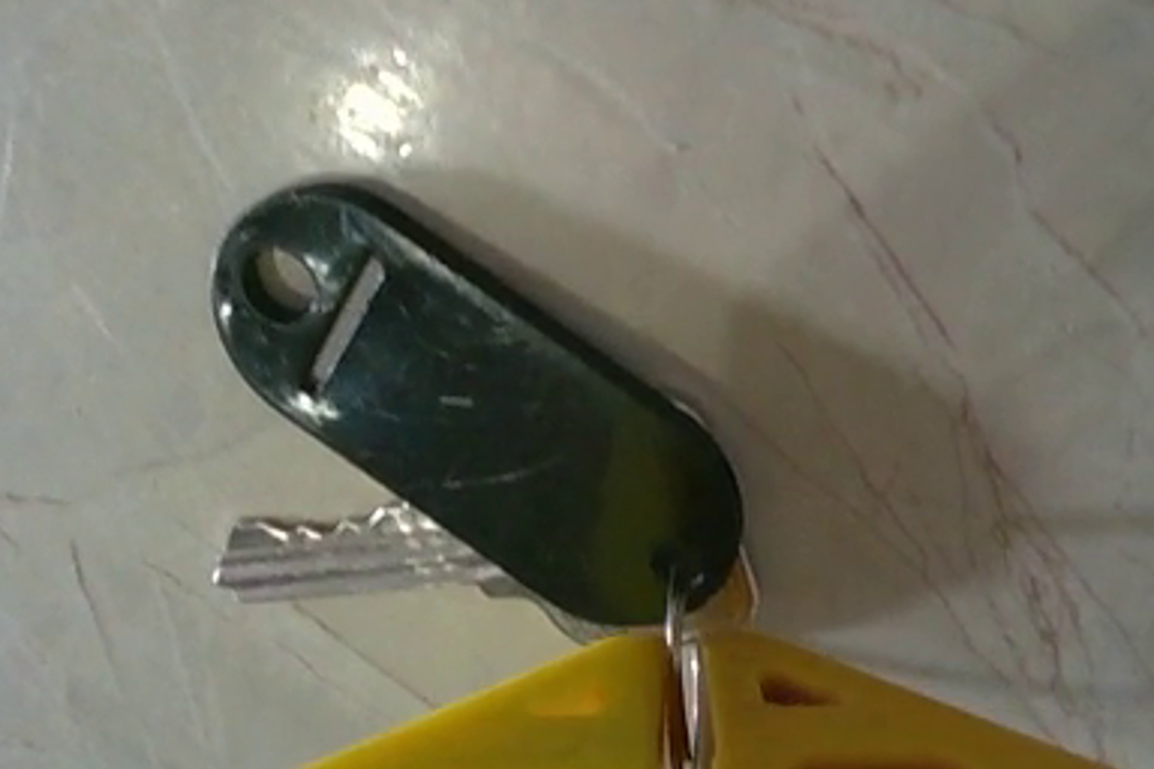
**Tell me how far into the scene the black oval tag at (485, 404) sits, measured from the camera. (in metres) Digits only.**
0.094

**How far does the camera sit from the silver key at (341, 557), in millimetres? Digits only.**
110

